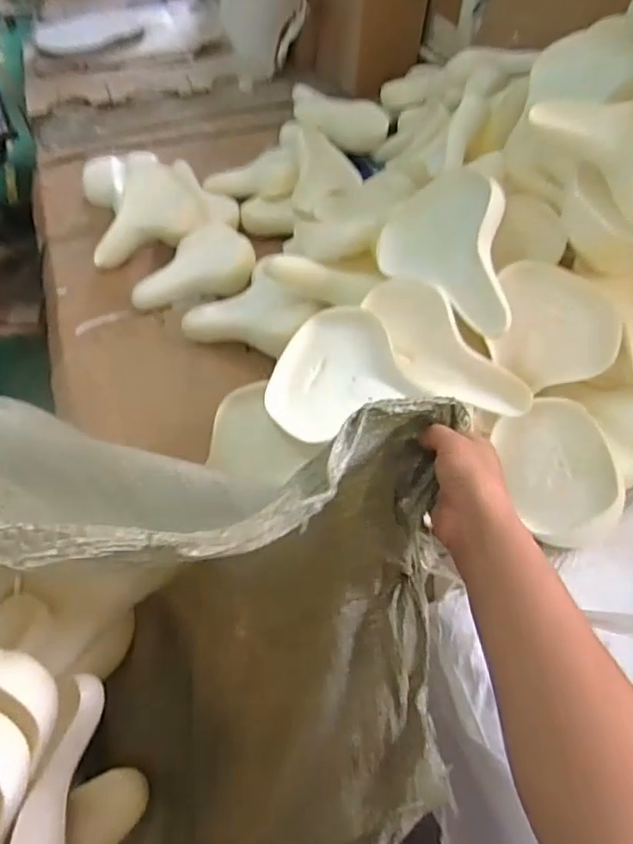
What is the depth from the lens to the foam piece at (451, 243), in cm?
81.4
